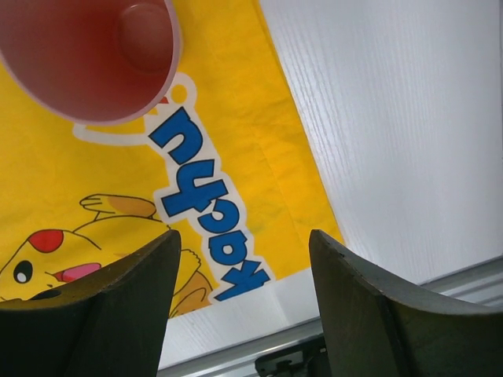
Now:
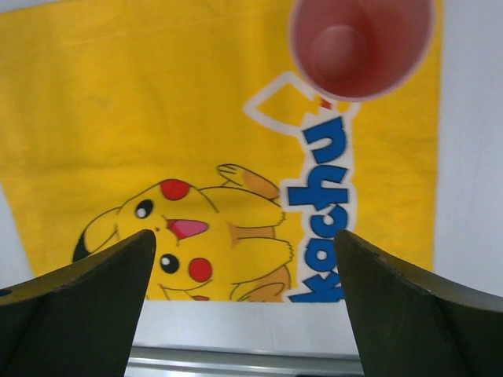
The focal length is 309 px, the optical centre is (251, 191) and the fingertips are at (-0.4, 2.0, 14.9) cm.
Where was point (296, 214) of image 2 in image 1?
[182, 222]
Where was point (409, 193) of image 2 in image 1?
[285, 162]
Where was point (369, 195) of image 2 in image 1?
[247, 178]
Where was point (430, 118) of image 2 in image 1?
[275, 79]
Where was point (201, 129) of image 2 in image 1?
[41, 170]
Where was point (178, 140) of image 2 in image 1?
[21, 189]
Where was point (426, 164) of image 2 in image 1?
[290, 127]
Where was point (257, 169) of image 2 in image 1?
[121, 190]
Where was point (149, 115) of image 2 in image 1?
out of view
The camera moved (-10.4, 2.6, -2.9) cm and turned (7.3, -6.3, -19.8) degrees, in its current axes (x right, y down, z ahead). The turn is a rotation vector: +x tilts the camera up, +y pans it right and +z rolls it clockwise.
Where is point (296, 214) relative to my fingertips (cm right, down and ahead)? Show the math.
In image 1: (182, 222)
Lens distortion: small
Without the rotation = (182, 222) rotated by (-7.3, 6.3, 19.8) degrees = (202, 241)
Shift in x = 202 - 296 = -94 px
Pixels from centre = 202 - 251 = -49 px
Depth = (focal length * move right - pixels from centre * move ahead) / shift = (309 * (-10.4) - (-49) * (-2.9)) / (-94) = (-3213.6 - 142.1) / (-94) = -3355.7 / (-94) = 35.7 cm
Right of the camera = (x - centre x) * depth / focal length = (296 - 251) * 35.7 / 309 = 5.2 cm
Down from the camera = (y - centre y) * depth / focal length = (214 - 191) * 35.7 / 309 = 2.7 cm
From the fingertips = (right, down, depth) - fingertips = (5.2, 2.7, 35.7) - (-0.4, 2.0, 14.9) = (5.6, 0.7, 20.8) cm
Between the fingers? no
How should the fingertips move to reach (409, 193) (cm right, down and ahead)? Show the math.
In image 1: (285, 162)
Lens distortion: small
Without the rotation = (285, 162) rotated by (-7.3, 6.3, 19.8) degrees = (320, 220)
Shift in x = 320 - 409 = -89 px
Pixels from centre = 320 - 251 = 69 px
Depth = (focal length * move right - pixels from centre * move ahead) / shift = (309 * (-10.4) - 69 * (-2.9)) / (-89) = (-3213.6 - (-200.1)) / (-89) = -3013.5 / (-89) = 33.9 cm
Right of the camera = (x - centre x) * depth / focal length = (409 - 251) * 33.9 / 309 = 17.3 cm
Down from the camera = (y - centre y) * depth / focal length = (193 - 191) * 33.9 / 309 = 0.2 cm
From the fingertips = (right, down, depth) - fingertips = (17.3, 0.2, 33.9) - (-0.4, 2.0, 14.9) = (17.7, -1.8, 19.0) cm
Between the fingers? no
